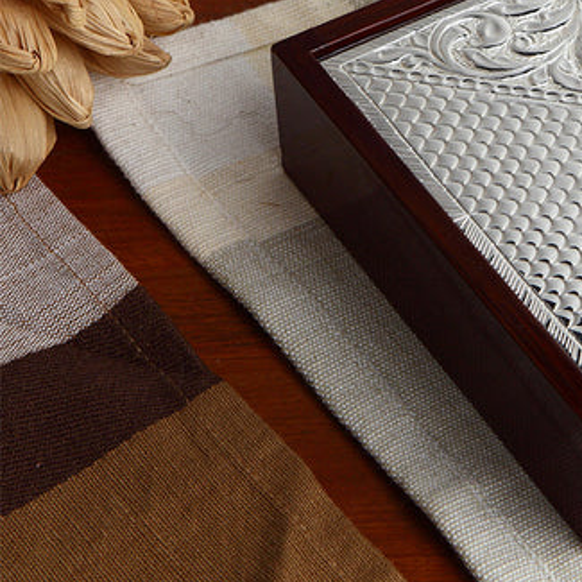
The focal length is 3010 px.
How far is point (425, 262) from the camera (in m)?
0.961
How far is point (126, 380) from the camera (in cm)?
98.0
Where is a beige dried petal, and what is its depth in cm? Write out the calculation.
Location: (101, 18)
Opposite edges: (56, 8), (144, 38)
Span in pixels = √((144 − 56)² + (38 − 8)²) = 93 px
Physical span ≈ 3.1 cm
Depth = focal length × physical span / span in pixels = 3010 × 3.1 / 93 = 100.3 cm
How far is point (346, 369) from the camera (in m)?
0.990
